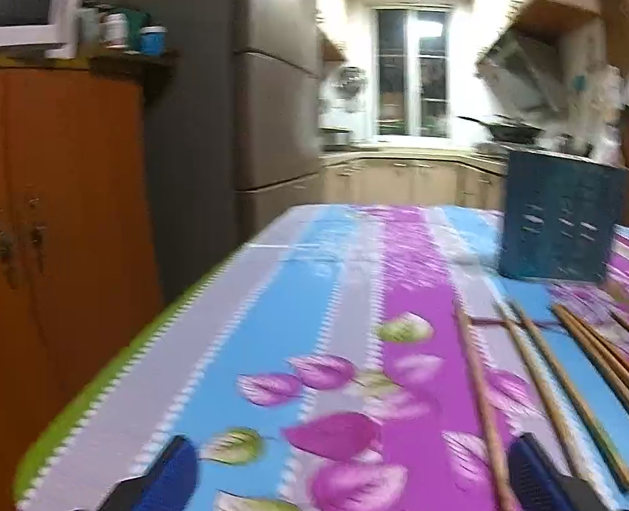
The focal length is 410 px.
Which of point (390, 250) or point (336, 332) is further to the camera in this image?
point (390, 250)

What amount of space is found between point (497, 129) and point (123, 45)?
2.197 metres

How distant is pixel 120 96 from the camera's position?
801mm

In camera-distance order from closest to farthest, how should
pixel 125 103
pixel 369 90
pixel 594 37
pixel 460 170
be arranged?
1. pixel 125 103
2. pixel 594 37
3. pixel 460 170
4. pixel 369 90

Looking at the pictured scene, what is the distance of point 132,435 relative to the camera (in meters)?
0.195

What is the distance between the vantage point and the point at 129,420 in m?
0.208

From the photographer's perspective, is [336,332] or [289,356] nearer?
[289,356]

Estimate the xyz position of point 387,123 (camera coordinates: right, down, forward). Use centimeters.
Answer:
(65.6, -125.2, 362.3)

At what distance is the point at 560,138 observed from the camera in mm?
1869

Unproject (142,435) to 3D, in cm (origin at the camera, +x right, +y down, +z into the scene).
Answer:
(-9.9, 9.6, 19.6)

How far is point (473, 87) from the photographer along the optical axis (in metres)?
3.246

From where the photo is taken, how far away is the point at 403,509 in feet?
0.468

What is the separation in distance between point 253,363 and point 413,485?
142 millimetres

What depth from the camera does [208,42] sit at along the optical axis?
2.937 ft

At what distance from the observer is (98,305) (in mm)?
772

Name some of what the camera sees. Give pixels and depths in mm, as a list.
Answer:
- grey fridge (220,71): 906 mm
- dark blue slotted basket (561,222): 365 mm
- flowered tablecloth (285,302): 365 mm

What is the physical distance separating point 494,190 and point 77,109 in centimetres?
169.3

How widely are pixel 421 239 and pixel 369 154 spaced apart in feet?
9.068
